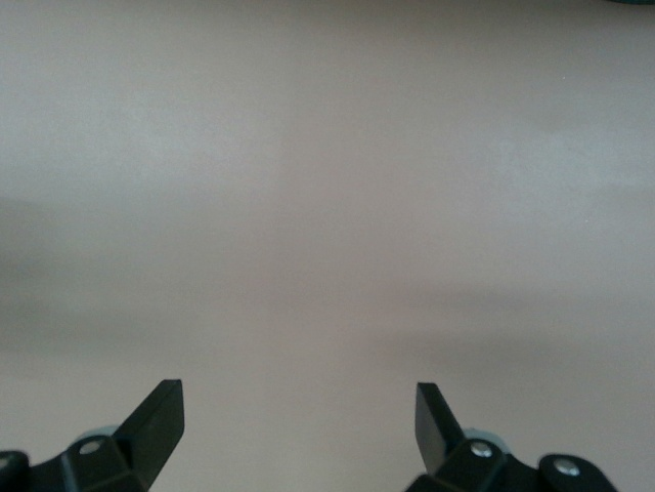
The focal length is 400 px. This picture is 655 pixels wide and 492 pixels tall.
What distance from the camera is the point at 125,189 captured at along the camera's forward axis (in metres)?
0.526

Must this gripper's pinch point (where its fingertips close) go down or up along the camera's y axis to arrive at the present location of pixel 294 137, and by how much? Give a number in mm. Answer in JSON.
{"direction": "up", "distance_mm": 203}

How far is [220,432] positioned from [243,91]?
1.543ft

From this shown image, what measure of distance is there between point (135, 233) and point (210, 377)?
0.224 meters

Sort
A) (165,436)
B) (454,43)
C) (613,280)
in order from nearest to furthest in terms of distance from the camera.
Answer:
(165,436) → (454,43) → (613,280)

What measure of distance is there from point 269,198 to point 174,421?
1.333 ft

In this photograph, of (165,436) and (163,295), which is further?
(163,295)

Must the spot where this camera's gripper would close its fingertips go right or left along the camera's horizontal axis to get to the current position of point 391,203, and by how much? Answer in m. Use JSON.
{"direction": "right", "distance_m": 0.092}

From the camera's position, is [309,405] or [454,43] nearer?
[454,43]

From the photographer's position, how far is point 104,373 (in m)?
0.552

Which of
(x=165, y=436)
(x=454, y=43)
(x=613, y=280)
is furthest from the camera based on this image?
(x=613, y=280)

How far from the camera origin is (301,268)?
538 mm

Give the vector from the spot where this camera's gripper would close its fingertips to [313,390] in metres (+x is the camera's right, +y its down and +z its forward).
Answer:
(-0.012, 0.140, 0.392)

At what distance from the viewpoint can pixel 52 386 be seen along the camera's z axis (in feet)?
1.819

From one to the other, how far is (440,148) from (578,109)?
188 millimetres

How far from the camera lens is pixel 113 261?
1.759ft

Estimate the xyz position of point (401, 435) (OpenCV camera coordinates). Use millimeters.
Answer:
(102, 268, 563)

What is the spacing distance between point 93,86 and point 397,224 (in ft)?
1.437

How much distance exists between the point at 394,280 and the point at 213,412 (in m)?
0.317

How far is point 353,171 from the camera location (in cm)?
52.4

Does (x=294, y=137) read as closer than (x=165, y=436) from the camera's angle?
No

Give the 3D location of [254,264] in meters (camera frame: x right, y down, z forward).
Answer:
(-0.103, 0.023, 0.537)

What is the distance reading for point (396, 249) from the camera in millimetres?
535

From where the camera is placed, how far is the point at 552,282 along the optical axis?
0.539m

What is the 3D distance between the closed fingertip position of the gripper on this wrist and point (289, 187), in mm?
391

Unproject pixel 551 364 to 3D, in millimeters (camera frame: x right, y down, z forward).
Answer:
(310, 164, 551)

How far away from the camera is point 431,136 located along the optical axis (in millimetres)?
519
